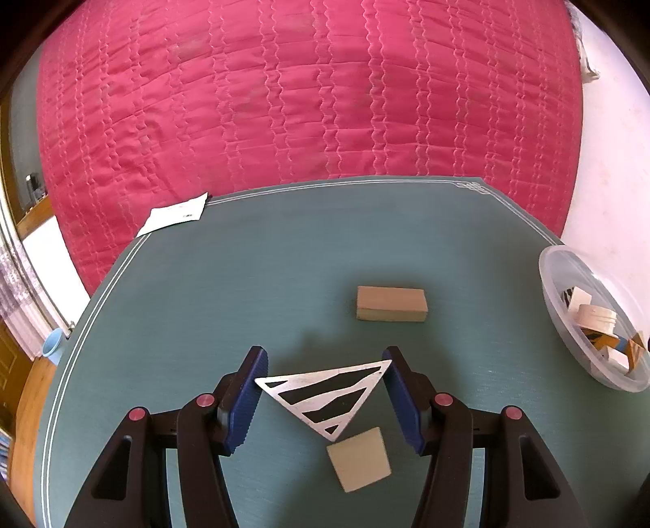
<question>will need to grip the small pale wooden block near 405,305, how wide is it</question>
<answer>3.0 cm</answer>
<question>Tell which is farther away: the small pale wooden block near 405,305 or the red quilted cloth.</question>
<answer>The red quilted cloth</answer>
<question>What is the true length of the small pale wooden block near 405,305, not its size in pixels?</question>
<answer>6.0 cm</answer>
